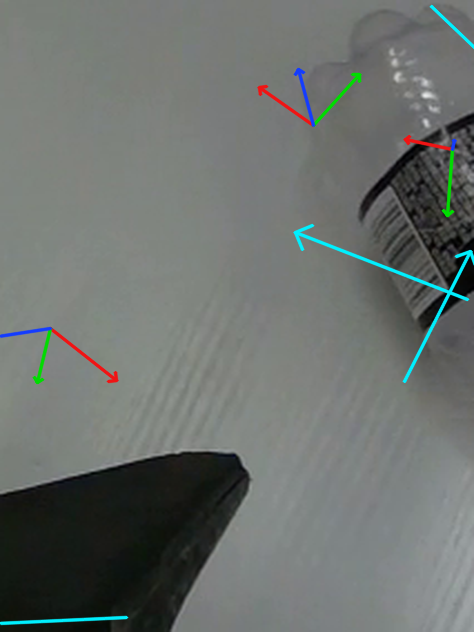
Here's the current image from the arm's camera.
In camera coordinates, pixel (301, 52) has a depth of 315 millimetres.
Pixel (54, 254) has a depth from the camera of 301 millimetres.
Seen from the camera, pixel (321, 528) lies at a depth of 256 millimetres.
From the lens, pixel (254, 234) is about 292 millimetres away.
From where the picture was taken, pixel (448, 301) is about 224 millimetres away.
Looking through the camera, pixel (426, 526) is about 251 millimetres away.
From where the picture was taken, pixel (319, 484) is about 260 millimetres away.
